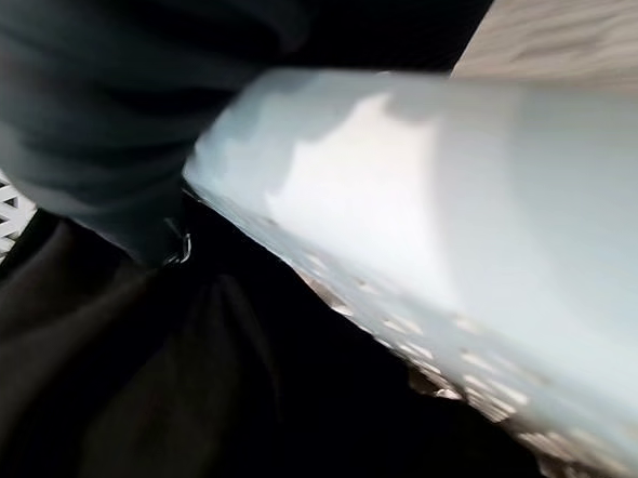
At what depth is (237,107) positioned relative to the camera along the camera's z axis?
64 millimetres

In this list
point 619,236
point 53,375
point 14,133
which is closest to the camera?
point 619,236

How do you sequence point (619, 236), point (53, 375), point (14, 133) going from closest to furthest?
point (619, 236), point (14, 133), point (53, 375)

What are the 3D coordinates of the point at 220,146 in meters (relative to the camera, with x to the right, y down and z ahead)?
(-0.020, -0.018, 0.069)

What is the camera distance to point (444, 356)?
69 millimetres

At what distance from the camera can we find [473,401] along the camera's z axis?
90 millimetres

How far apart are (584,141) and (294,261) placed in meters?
0.064

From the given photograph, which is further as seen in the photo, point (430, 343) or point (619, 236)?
point (430, 343)

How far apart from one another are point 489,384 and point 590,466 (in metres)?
0.026

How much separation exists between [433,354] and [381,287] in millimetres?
26

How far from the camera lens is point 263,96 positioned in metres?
0.062

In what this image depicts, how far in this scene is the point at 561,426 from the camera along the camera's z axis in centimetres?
6.0

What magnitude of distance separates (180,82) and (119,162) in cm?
2.3

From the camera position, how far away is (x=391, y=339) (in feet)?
0.286

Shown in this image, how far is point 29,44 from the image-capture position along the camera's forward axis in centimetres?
4.3

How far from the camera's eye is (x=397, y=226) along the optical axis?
0.050 meters

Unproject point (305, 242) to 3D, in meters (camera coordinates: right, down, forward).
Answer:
(-0.003, 0.001, 0.067)

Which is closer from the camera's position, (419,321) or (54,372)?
(419,321)

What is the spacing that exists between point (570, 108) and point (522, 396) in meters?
0.051

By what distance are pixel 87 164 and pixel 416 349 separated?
0.260ft

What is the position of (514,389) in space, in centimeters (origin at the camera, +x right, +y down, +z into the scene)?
(3.5, 2.7, 6.1)

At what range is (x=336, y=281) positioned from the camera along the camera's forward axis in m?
0.075
